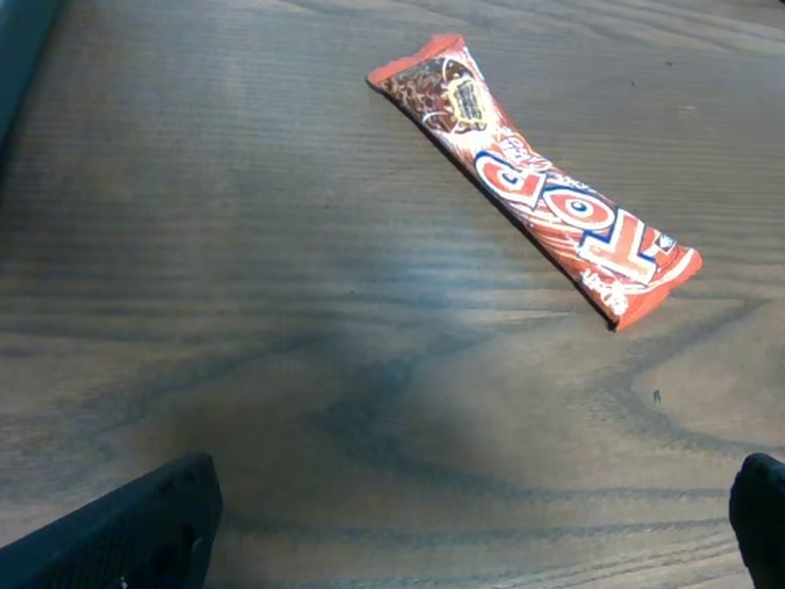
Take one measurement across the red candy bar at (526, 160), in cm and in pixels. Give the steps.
Actual span ≈ 16.2 cm
Edges: (419, 53), (663, 297)
Span in the image = √((663 - 419)² + (297 - 53)²) = 345 px
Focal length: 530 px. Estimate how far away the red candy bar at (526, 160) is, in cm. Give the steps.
Depth = focal length · actual span / span in the image = 530 · 16.2 / 345 = 24.9 cm
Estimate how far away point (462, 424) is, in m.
0.203
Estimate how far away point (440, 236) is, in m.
0.236
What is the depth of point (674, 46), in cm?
34.0
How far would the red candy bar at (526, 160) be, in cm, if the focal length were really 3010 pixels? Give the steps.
Depth = focal length · actual span / span in the image = 3010 · 16.2 / 345 = 141.3 cm
